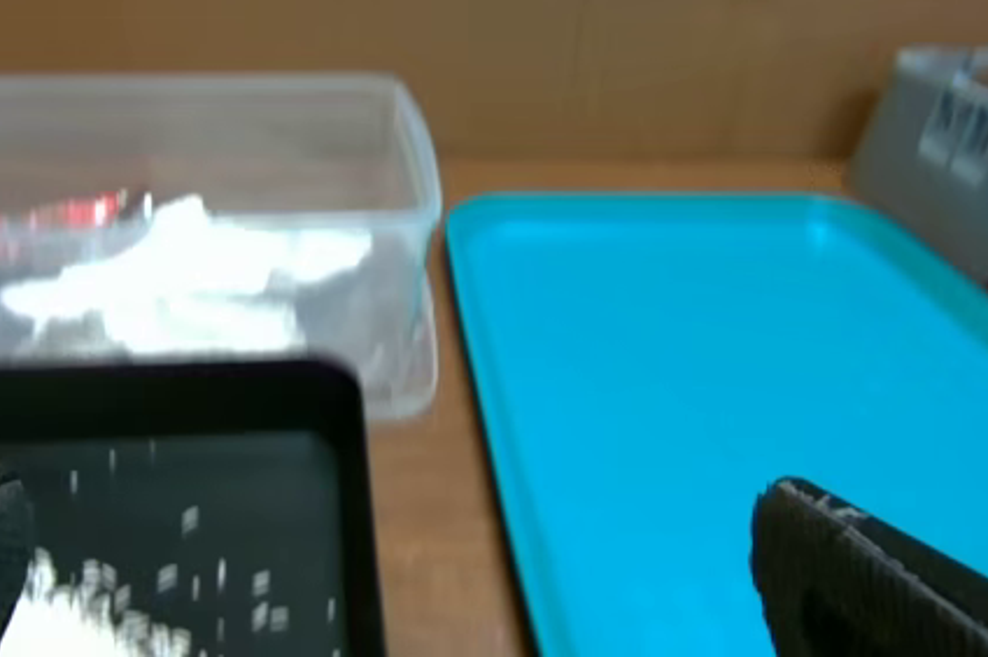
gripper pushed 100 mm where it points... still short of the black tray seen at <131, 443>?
Yes
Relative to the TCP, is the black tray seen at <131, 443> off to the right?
No
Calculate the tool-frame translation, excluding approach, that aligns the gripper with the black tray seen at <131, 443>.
Left 115 mm / down 153 mm
